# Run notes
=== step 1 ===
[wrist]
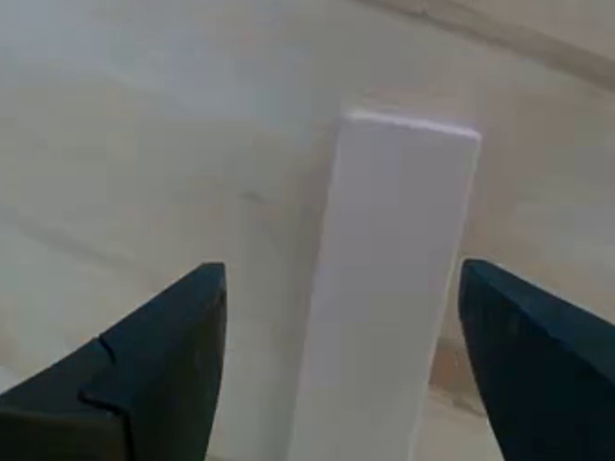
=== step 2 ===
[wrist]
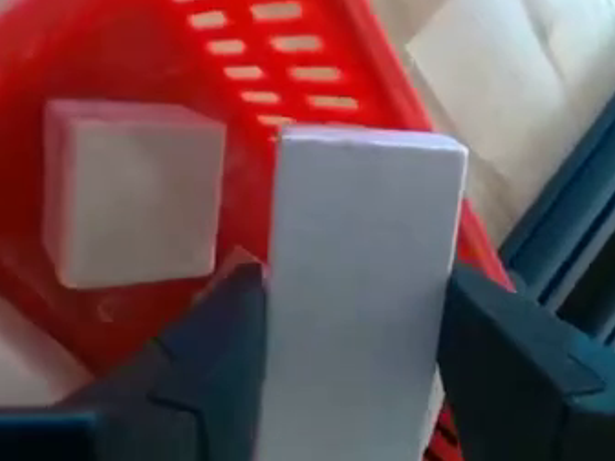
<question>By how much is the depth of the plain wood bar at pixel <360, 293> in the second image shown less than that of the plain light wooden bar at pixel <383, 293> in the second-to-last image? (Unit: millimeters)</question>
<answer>45 millimeters</answer>
